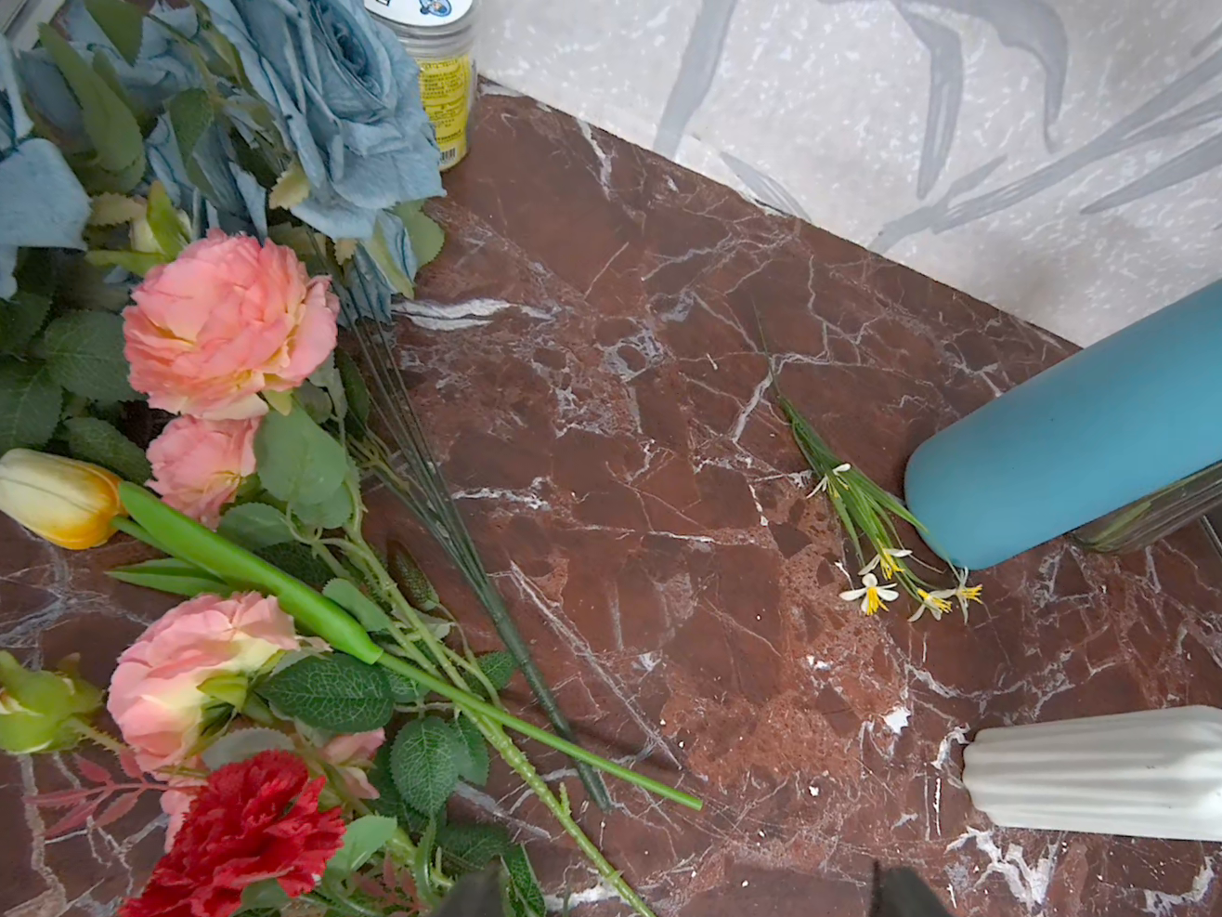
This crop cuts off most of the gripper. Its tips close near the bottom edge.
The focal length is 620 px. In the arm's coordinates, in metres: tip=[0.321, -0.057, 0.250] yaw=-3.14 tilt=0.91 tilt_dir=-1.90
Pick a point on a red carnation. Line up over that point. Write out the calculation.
Red carnation: pixel (255, 832)
Going straight down, the gripper lands at: (500, 841)
Gap right in the picture ≈ -0.085 m
Gap up in the picture ≈ 0.006 m
Picture right, in the arm's axes = (cos(yaw), sin(yaw)) = (cos(-3.14), sin(-3.14)) = (-1.000, -0.002)
Picture up, in the arm's axes = (-sin(yaw), cos(yaw)) = (0.002, -1.000)
Move = gap right × picture right + gap up × picture up = -0.085 × (-1.000, -0.002) + 0.006 × (0.002, -1.000) = (0.085, -0.006) m
Target = tip + move = (0.321, -0.057) + (0.085, -0.006) = (0.406, -0.063) m
Length of the move = √(0.085² + (-0.006)²) = 0.085 m
Lined up already (within 0.02 m)? 0.085 ≥ 0.02, so no
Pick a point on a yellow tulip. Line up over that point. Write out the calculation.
Yellow tulip: pixel (58, 495)
Going straight down, the gripper lands at: (500, 841)
Gap right in the picture ≈ -0.188 m
Gap up in the picture ≈ 0.122 m
Picture right, in the arm's axes = (cos(yaw), sin(yaw)) = (cos(-3.14), sin(-3.14)) = (-1.000, -0.002)
Picture up, in the arm's axes = (-sin(yaw), cos(yaw)) = (0.002, -1.000)
Move = gap right × picture right + gap up × picture up = -0.188 × (-1.000, -0.002) + 0.122 × (0.002, -1.000) = (0.188, -0.122) m
Target = tip + move = (0.321, -0.057) + (0.188, -0.122) = (0.509, -0.179) m
Length of the move = √(0.188² + (-0.122)²) = 0.224 m
Lined up already (within 0.02 m)? 0.224 ≥ 0.02, so no
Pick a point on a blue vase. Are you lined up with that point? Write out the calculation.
Blue vase: pixel (1197, 379)
Going straight down, the gripper lands at: (500, 841)
Gap right in the picture ≈ 0.282 m
Gap up in the picture ≈ 0.191 m
Picture right, in the arm's axes = (cos(yaw), sin(yaw)) = (cos(-3.14), sin(-3.14)) = (-1.000, -0.002)
Picture up, in the arm's axes = (-sin(yaw), cos(yaw)) = (0.002, -1.000)
Move = gap right × picture right + gap up × picture up = 0.282 × (-1.000, -0.002) + 0.191 × (0.002, -1.000) = (-0.282, -0.192) m
Target = tip + move = (0.321, -0.057) + (-0.282, -0.192) = (0.039, -0.249) m
Length of the move = √((-0.282)² + (-0.192)²) = 0.341 m
Lined up (within 0.02 m)? 0.341 ≥ 0.02, so no
